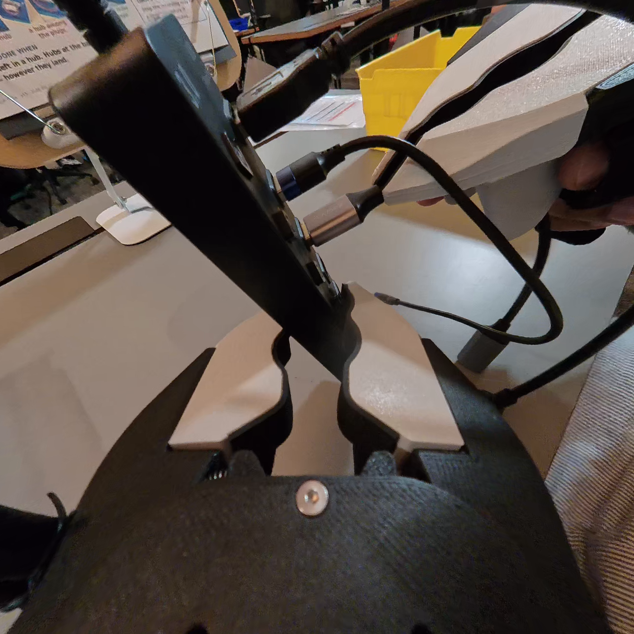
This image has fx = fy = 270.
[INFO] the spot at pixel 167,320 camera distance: 27.3 centimetres
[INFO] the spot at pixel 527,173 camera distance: 9.4 centimetres
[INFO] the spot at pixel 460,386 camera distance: 7.7 centimetres
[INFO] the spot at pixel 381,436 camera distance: 6.6 centimetres
